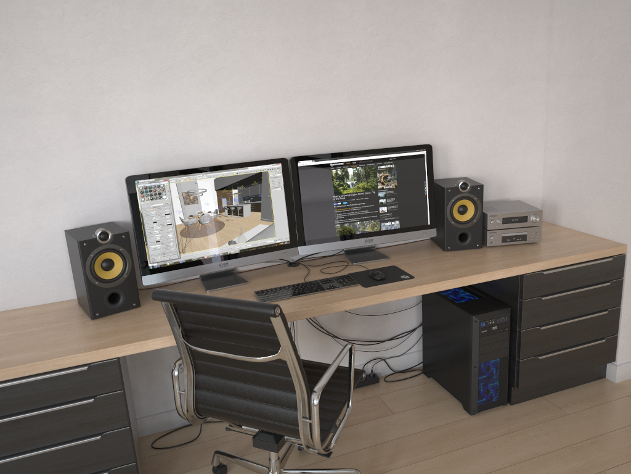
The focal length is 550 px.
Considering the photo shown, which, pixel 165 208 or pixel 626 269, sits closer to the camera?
pixel 165 208

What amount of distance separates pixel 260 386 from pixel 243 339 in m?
0.20

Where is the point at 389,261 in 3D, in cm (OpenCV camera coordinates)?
(36, 12, 266)

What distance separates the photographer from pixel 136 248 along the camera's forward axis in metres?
2.29

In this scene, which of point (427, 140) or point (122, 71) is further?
point (427, 140)

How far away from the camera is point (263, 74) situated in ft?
8.12

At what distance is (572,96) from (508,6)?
0.57 metres

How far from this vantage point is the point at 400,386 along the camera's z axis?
2962 millimetres

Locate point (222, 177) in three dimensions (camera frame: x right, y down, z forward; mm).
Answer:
(-408, -260, 2388)

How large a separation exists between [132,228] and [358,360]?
1.40m

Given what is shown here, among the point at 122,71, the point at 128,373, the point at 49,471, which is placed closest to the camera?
the point at 49,471

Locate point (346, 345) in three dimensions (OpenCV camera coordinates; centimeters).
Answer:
(11, 39, 197)

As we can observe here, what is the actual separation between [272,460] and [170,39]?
5.78 ft

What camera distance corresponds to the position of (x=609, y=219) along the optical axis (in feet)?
9.06

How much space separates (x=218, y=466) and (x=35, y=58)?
182 cm

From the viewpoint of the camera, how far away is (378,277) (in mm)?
2398

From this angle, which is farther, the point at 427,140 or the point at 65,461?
the point at 427,140

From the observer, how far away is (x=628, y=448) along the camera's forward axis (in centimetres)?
237

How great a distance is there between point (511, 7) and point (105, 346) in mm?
2521

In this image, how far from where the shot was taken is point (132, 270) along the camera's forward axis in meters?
2.23

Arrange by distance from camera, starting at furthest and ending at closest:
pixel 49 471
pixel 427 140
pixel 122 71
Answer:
pixel 427 140
pixel 122 71
pixel 49 471

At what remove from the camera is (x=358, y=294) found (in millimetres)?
2265

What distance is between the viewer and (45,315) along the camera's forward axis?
2.25 metres
